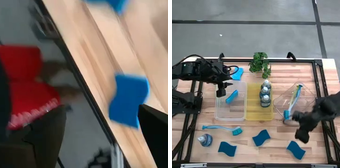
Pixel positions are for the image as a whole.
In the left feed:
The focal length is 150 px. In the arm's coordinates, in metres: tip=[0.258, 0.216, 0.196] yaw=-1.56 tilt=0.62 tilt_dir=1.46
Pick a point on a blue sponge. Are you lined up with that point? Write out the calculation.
Blue sponge: pixel (128, 100)
Where the gripper would land if it went straight down: (162, 68)
Error right in the image ~ -0.056 m
Error up in the image ~ -0.069 m
Image right, in the arm's axes = (cos(yaw), sin(yaw)) = (cos(-1.56), sin(-1.56)) = (0.011, -1.000)
Image up, in the arm's axes = (-sin(yaw), cos(yaw)) = (1.000, 0.011)
Move = error right * image right + error up * image up = -0.056 * (0.011, -1.000) + (-0.069) * (1.000, 0.011) = (-0.070, 0.055) m
Goal = tip + move = (0.258, 0.216) + (-0.070, 0.055) = (0.188, 0.271) m
Distance to move = sqrt((-0.070)**2 + 0.055**2) = 0.089 m
Lined up (within 0.02 m)? 0.089 >= 0.02, so no
